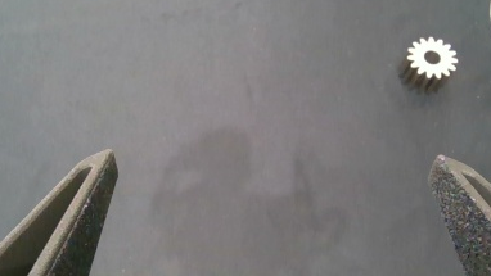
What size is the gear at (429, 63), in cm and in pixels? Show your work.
True size ≈ 4.6 cm
Edge pixels: (419, 88), (440, 39)
Size in the image = √((440 - 419)² + (88 - 39)²) = 53 px
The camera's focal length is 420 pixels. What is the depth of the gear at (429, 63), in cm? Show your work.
Distance = focal length · true size / size in the image = 420 · 4.6 / 53 = 36.5 cm
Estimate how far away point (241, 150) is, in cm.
36.3
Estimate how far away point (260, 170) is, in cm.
35.6
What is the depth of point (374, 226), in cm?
33.7
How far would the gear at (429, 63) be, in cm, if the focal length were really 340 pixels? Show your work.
Distance = focal length · true size / size in the image = 340 · 4.6 / 53 = 29.5 cm
